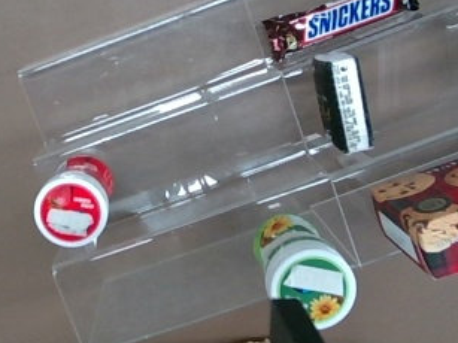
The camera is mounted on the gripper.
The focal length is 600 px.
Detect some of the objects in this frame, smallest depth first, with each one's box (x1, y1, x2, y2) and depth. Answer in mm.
- white tub with green label: [255, 215, 357, 330]; 352 mm
- white tub with red label: [34, 155, 113, 248]; 421 mm
- chocolate candy bar: [313, 52, 373, 154]; 436 mm

